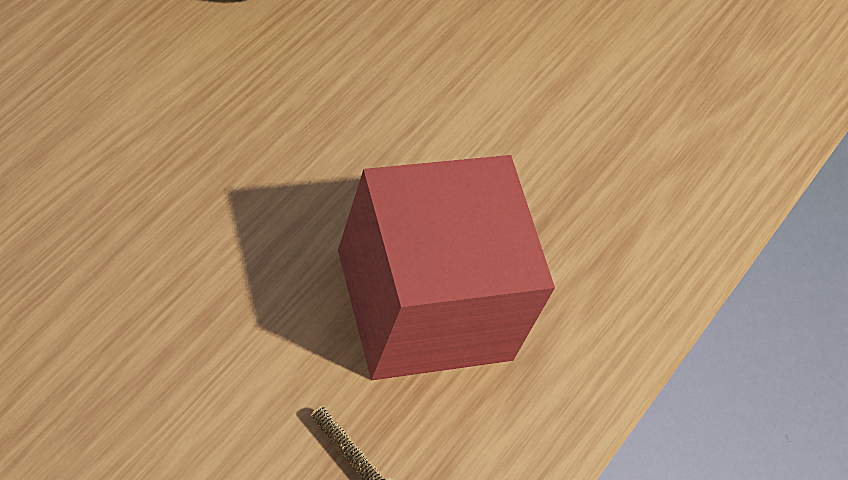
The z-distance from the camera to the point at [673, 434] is 128.0 centimetres.
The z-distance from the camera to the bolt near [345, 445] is 49.7 centimetres.
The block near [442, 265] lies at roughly 48.7 centimetres from the camera.
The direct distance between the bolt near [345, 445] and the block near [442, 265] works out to 6.9 centimetres.
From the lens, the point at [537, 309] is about 50.2 centimetres away.
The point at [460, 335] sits 50.5 centimetres from the camera.
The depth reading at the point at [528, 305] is 49.8 centimetres.
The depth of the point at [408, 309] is 47.8 centimetres.
